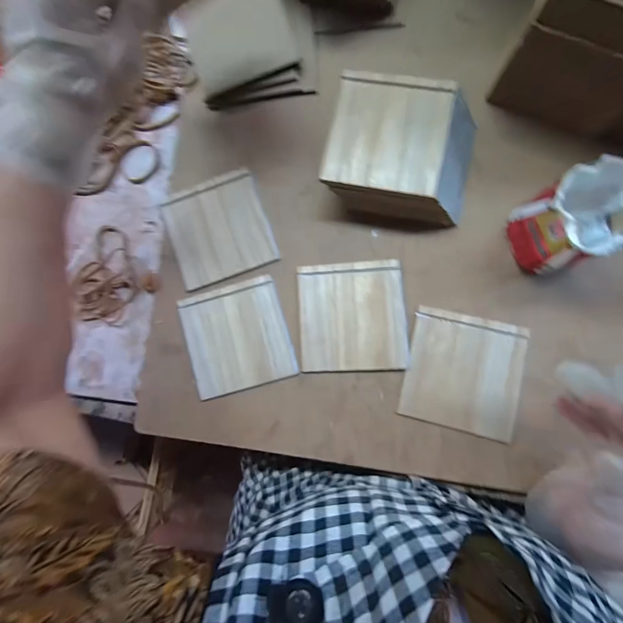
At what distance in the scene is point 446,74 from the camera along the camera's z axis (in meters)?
0.33

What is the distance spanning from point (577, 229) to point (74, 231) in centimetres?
51.9

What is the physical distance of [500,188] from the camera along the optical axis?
0.32 meters

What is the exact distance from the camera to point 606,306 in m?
0.30

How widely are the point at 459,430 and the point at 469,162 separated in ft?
0.88

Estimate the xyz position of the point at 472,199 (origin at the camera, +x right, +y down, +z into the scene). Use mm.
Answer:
(165, -115, 321)

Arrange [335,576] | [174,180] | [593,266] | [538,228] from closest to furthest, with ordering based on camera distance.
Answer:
[335,576], [538,228], [593,266], [174,180]

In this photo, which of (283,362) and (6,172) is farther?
(283,362)

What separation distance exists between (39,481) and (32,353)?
0.08 metres

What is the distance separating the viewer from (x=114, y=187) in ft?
1.20

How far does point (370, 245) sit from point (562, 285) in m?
0.19

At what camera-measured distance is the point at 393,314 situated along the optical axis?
1.022ft

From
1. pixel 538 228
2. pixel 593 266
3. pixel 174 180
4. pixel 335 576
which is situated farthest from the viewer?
pixel 174 180

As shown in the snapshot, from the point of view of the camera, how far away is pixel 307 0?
344 mm

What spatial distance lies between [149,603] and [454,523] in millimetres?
171

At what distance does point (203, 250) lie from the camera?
33.9 cm

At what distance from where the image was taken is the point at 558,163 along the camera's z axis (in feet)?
1.04

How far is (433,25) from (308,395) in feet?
1.38

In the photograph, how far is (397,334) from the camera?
31.0 cm

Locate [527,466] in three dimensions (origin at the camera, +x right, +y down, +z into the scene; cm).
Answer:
(20.1, 14.4, 29.1)

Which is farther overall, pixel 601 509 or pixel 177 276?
pixel 177 276

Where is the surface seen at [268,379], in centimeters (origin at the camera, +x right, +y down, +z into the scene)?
(-4.5, 7.0, 32.3)
